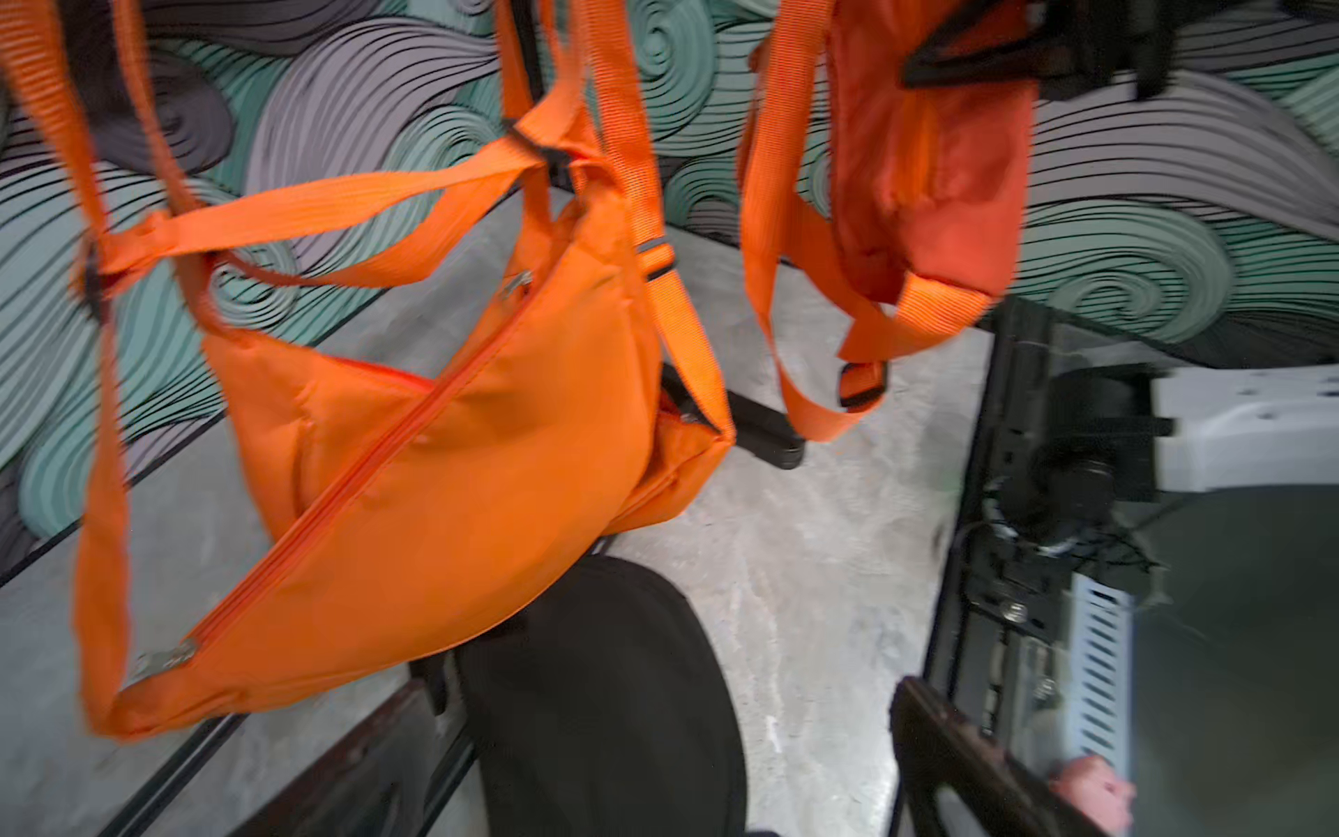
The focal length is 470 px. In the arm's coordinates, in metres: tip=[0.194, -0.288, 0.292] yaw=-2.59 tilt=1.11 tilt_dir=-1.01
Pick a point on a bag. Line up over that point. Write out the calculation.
Bag: pixel (918, 242)
Going straight down, the gripper lands at: (674, 768)
Gap right in the picture ≈ 0.134 m
Gap up in the picture ≈ 0.202 m
Picture right, in the arm's axes = (cos(yaw), sin(yaw)) = (cos(-2.59), sin(-2.59)) = (-0.852, -0.524)
Picture up, in the arm's axes = (-sin(yaw), cos(yaw)) = (0.524, -0.852)
Move = gap right · picture right + gap up · picture up = 0.134 · (-0.852, -0.524) + 0.202 · (0.524, -0.852) = (-0.008, -0.242) m
Target = tip + move = (0.194, -0.288) + (-0.008, -0.242) = (0.186, -0.530) m
Distance to move = √((-0.008)² + (-0.242)²) = 0.242 m
Already lined up (within 0.02 m)? 0.242 ≥ 0.02, so no
